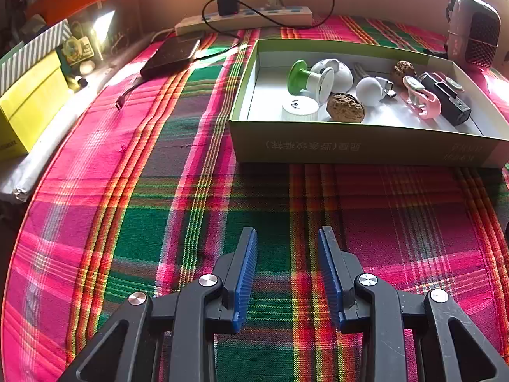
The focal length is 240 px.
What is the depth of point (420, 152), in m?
0.15
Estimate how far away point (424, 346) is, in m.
0.05
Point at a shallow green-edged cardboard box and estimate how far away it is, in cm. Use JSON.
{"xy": [364, 147], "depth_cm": 14.5}
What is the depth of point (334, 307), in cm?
7.3
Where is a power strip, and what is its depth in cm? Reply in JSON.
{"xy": [248, 18], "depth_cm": 35.4}
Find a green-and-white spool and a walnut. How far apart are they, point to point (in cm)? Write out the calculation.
Green-and-white spool: at (309, 82), depth ≈ 18.2 cm
Walnut: at (344, 108), depth ≈ 16.6 cm
Offset across the image ≈ 3.5 cm
Depth offset = 18.2 - 16.6 = 1.6 cm
Straight-line distance = √(offset across the image² + depth offset²) = √(3.5² + 1.6²) = 3.8 cm
